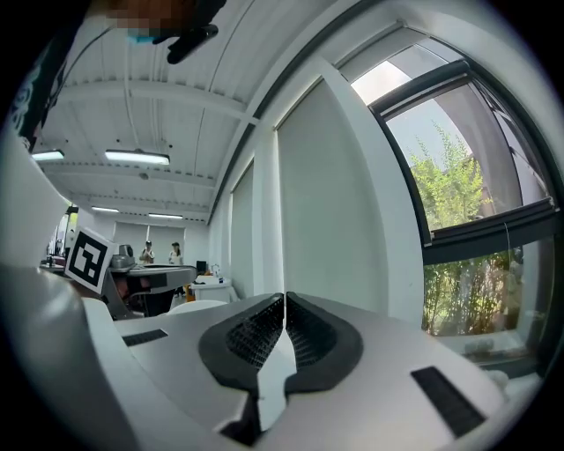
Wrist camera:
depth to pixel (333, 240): 28 inches
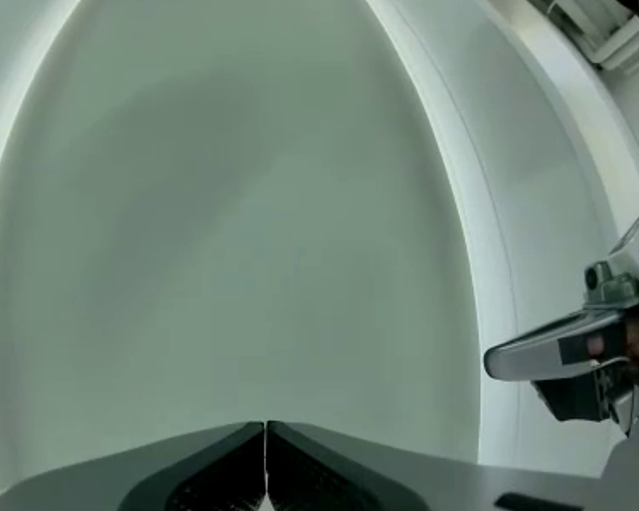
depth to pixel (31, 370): 7 inches
